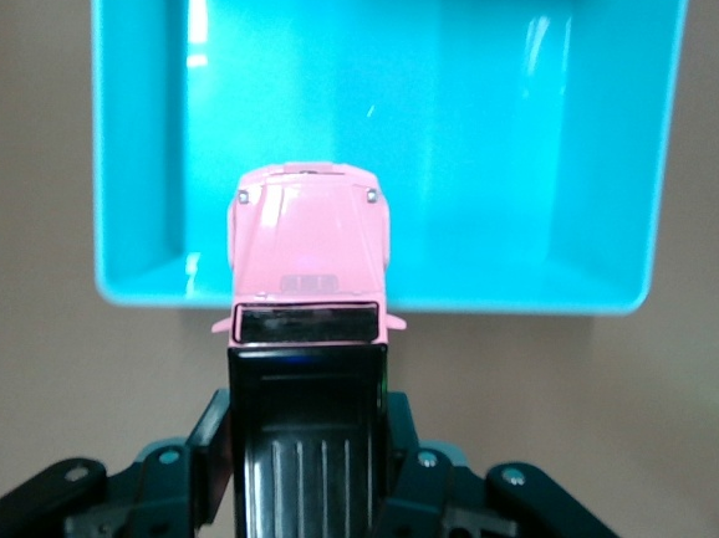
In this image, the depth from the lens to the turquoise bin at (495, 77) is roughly 36.6 cm.
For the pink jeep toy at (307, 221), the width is 5.1 cm.
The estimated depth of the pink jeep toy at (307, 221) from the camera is 15.2 cm.
